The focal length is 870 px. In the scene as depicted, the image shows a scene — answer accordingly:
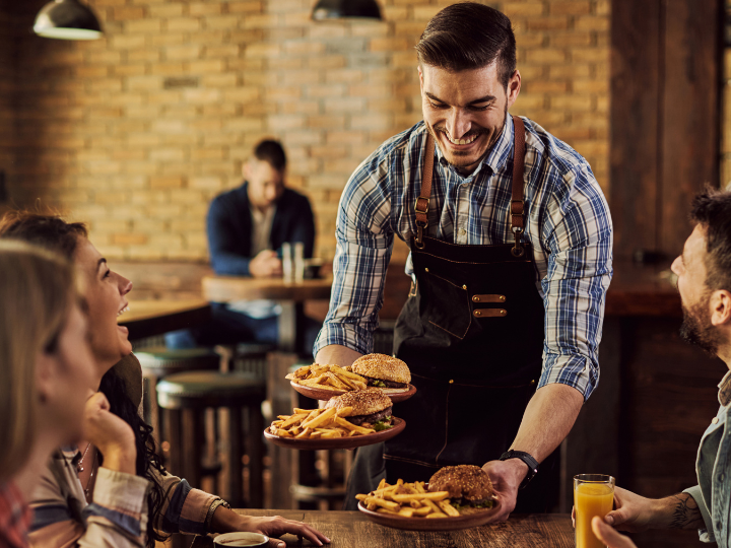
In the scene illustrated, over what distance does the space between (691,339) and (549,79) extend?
4524 millimetres

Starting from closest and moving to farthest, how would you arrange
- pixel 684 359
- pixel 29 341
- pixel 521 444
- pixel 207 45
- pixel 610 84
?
pixel 29 341 < pixel 521 444 < pixel 684 359 < pixel 610 84 < pixel 207 45

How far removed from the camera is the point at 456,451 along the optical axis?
6.89 feet

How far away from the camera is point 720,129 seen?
446 cm

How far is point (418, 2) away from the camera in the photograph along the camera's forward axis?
19.7 ft

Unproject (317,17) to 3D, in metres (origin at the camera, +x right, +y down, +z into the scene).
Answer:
(-0.26, -1.38, 4.71)

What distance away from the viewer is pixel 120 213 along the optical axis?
6.77 m

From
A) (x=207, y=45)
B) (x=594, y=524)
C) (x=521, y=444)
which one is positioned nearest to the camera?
(x=594, y=524)

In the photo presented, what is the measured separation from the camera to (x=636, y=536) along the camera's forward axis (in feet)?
10.7

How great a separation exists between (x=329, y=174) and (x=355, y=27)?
3.41 ft

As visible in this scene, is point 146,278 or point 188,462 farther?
point 146,278

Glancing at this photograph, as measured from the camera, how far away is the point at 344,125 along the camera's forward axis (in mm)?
6196

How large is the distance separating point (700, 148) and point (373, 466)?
308cm

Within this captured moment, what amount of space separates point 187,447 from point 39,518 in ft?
8.10

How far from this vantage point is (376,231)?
85.4 inches

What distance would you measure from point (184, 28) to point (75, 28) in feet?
5.60

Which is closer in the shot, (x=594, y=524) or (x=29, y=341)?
(x=29, y=341)

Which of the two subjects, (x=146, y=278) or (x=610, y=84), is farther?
(x=146, y=278)

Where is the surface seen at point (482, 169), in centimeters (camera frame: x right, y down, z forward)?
(28, -24, 204)

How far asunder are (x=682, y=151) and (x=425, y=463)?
3.05 m

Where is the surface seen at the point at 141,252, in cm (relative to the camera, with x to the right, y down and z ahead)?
(-171, -17, 674)

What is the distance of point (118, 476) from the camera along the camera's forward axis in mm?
1322

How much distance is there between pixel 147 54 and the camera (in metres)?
6.56
